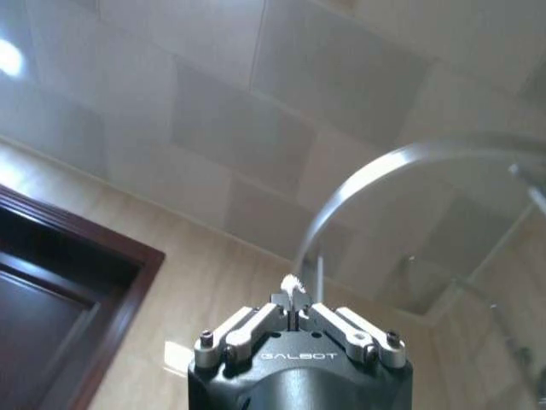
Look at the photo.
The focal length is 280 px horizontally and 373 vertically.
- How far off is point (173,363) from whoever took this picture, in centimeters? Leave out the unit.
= 102.1
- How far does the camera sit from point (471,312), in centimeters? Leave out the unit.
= 129.4
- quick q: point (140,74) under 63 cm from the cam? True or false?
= false
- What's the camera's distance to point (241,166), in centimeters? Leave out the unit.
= 126.4
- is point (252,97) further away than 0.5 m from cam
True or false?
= true
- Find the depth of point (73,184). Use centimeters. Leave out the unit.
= 137.9
